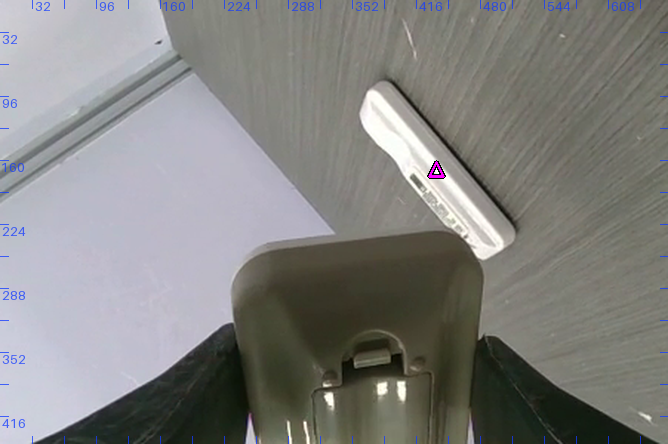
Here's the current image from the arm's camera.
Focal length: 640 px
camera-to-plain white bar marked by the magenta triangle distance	40 cm
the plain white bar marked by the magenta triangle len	13 cm
